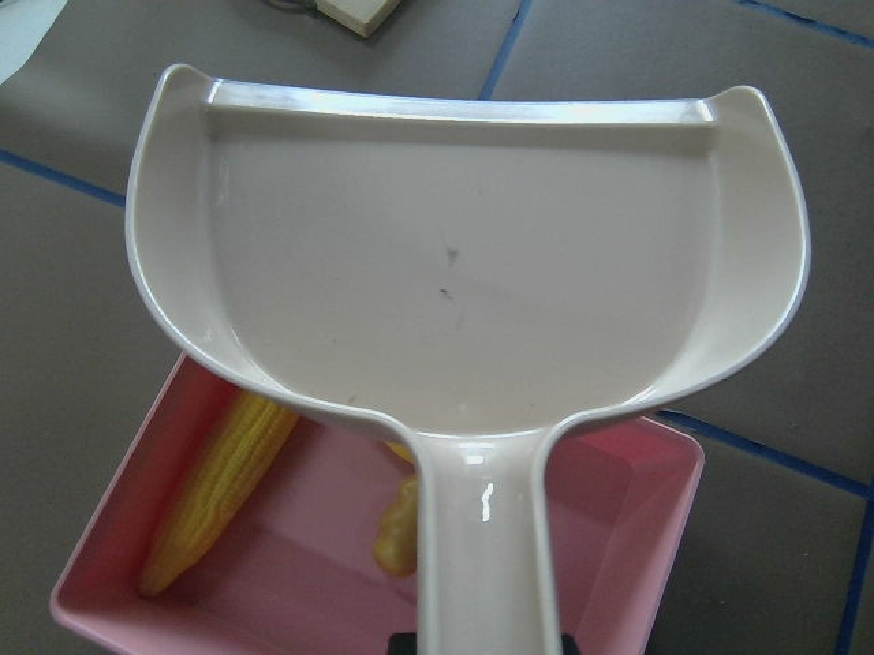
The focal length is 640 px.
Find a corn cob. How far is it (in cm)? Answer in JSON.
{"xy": [250, 435], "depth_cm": 42.3}
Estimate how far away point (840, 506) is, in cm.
45.7
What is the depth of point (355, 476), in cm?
44.6
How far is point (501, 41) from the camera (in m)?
0.59
